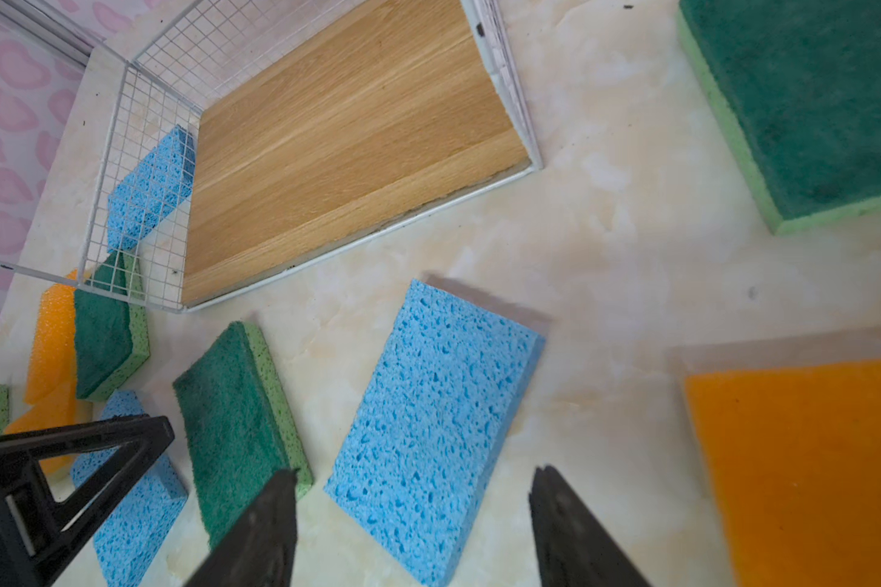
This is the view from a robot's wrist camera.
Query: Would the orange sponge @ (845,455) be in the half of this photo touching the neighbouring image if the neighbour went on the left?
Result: No.
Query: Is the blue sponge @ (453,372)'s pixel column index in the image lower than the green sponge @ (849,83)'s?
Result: Yes.
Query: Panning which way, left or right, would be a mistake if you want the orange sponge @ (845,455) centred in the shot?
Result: Left.
